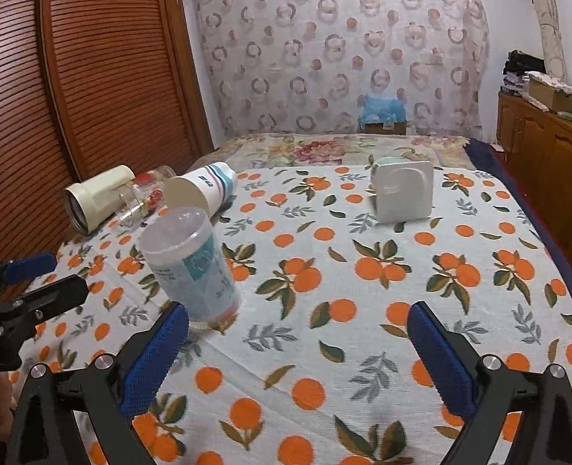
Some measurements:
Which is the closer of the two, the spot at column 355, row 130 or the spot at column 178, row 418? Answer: the spot at column 178, row 418
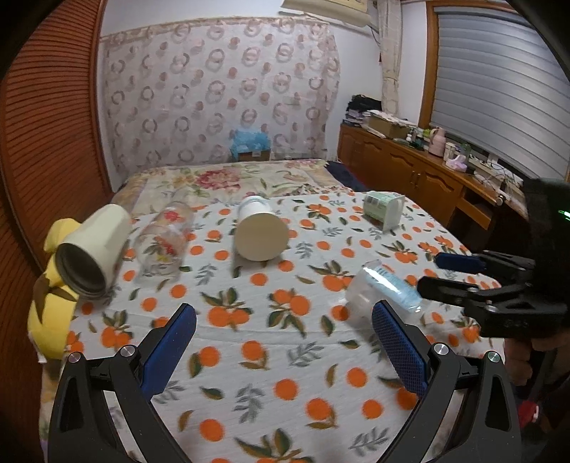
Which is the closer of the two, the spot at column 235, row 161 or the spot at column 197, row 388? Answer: the spot at column 197, row 388
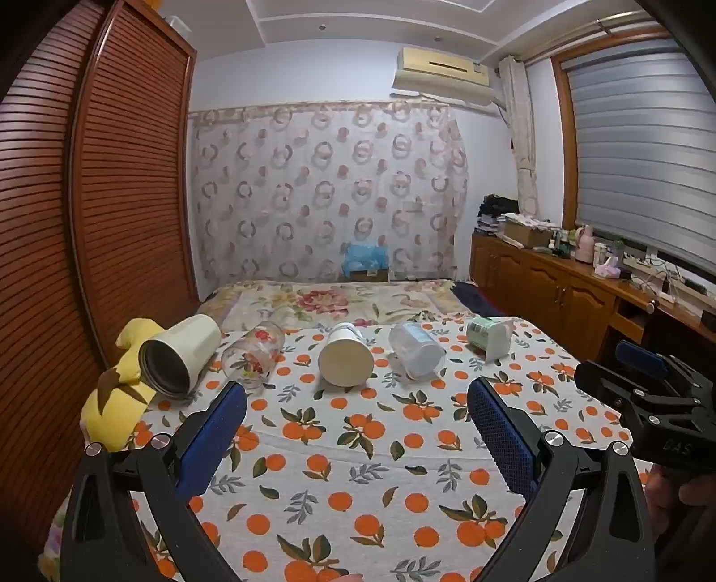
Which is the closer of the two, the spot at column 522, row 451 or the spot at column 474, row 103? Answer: the spot at column 522, row 451
